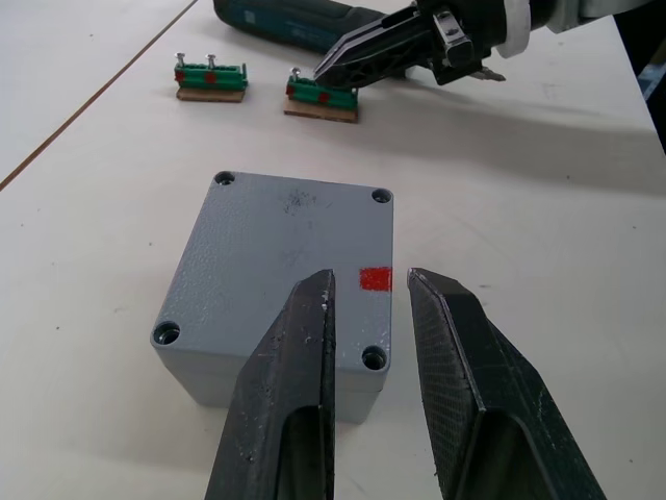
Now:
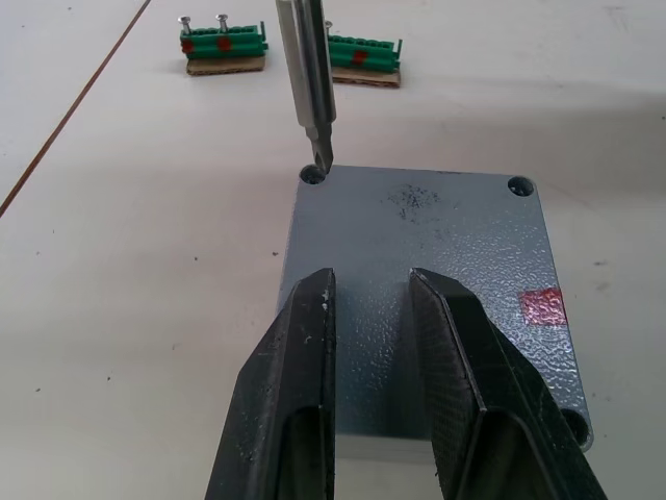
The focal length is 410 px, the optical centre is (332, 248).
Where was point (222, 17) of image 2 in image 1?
[210, 56]
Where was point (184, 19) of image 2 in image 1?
[180, 54]
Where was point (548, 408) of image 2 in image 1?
on the gripper
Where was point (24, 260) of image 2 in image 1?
[9, 231]
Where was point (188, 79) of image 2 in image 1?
[177, 103]
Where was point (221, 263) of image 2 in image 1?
[170, 250]
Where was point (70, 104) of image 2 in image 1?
[74, 112]
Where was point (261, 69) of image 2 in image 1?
[240, 101]
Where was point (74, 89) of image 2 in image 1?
[80, 100]
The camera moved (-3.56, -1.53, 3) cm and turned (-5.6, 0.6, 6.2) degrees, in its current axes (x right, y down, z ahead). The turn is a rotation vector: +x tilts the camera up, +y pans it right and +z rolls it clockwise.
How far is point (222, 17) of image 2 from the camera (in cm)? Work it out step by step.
In image 1: (210, 56)
Lens distortion: small
Without the rotation = (210, 56) rotated by (5.6, -0.6, -6.2) degrees = (175, 20)
Parallax in x = 175 - 222 = -47 px
Pixels from centre = 175 - 332 = -157 px
Depth = (focal length * move right - pixels from centre * move ahead) / parallax = (410 * (-3.56) - (-157) * 3) / (-47) = (-1459.6 - (-471)) / (-47) = -988.6 / (-47) = 21.0 cm
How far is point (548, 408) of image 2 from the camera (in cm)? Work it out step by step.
In image 1: it moves with the camera, so can't triangulate
Estimated depth ~ 6.0 cm
